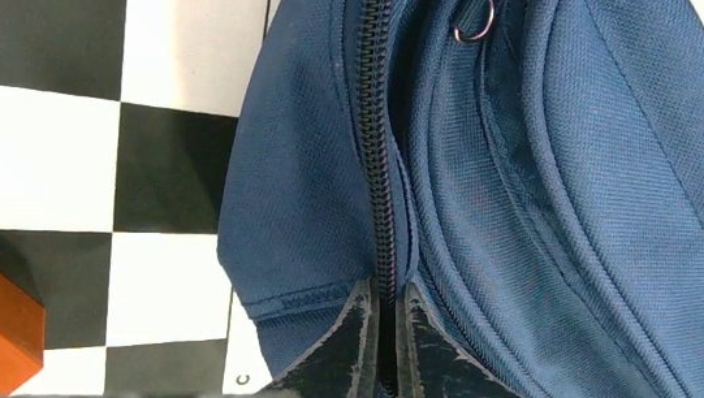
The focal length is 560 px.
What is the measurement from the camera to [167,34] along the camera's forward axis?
158 millimetres

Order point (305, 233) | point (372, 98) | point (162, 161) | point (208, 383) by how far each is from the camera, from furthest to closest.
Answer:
point (208, 383) → point (162, 161) → point (305, 233) → point (372, 98)

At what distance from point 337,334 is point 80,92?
9.9cm

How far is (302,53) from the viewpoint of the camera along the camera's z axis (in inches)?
4.79

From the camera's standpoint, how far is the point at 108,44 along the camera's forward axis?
0.15 m

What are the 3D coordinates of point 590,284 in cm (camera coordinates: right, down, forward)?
(6.1, 2.2, 13.8)

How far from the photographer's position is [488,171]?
0.13 meters

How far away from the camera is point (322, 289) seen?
0.458 ft

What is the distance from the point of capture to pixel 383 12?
0.350 feet

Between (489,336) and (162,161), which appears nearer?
(489,336)

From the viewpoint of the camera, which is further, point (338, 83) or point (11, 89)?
point (11, 89)

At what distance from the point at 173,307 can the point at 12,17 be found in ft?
0.29

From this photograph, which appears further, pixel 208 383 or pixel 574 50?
pixel 208 383

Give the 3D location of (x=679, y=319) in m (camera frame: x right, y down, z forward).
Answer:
(0.092, 0.034, 0.149)

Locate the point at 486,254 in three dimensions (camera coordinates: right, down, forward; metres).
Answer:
(0.033, 0.014, 0.137)

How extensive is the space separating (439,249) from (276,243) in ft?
0.13

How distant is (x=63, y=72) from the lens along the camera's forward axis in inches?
5.89

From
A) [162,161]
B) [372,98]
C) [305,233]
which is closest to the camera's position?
[372,98]

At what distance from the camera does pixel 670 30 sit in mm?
127

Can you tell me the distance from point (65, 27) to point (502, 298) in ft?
0.42

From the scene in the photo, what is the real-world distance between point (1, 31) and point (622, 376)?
18.3 centimetres

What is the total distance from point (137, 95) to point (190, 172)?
0.03 m

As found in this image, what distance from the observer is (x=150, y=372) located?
18.3cm
